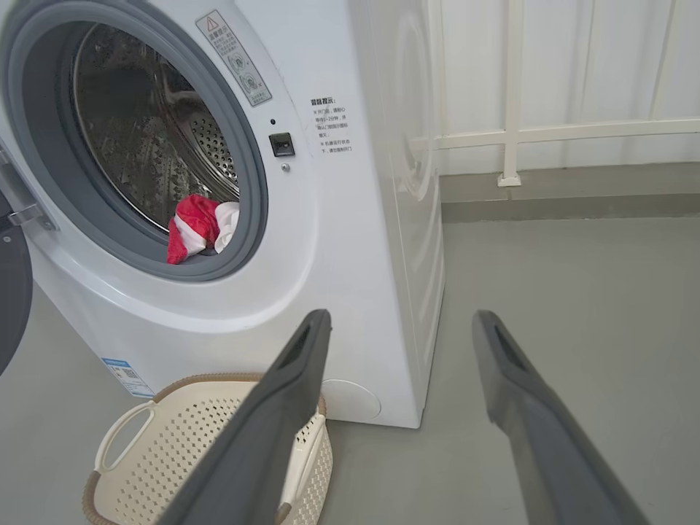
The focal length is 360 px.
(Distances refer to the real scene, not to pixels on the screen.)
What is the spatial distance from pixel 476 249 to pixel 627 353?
501 mm

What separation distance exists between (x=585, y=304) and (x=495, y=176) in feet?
2.255

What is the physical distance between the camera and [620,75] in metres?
0.999

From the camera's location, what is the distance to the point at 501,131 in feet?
3.855

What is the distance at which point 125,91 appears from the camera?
0.714m

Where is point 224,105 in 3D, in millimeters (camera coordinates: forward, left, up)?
(374, 121, 152)

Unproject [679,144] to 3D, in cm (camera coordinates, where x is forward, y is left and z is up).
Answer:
(108.4, -110.0, 40.2)

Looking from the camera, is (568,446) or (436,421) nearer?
(568,446)

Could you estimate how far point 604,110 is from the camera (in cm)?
105.9

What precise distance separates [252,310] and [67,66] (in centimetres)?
38.0

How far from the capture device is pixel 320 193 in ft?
1.219

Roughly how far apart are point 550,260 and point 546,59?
623 mm

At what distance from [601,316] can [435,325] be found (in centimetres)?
36.4

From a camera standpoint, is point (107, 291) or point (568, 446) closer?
point (568, 446)

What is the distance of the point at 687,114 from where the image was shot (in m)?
0.979

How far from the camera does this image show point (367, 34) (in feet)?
1.041

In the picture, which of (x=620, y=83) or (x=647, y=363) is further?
(x=620, y=83)

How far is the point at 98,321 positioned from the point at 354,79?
1.933ft

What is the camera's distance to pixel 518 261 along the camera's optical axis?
0.942 m

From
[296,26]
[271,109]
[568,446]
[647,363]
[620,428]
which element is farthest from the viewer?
[647,363]

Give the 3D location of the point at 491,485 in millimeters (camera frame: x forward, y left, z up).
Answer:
(474, -205, -327)

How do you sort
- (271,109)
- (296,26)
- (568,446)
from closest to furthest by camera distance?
(568,446) → (296,26) → (271,109)

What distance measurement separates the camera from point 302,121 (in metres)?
0.340
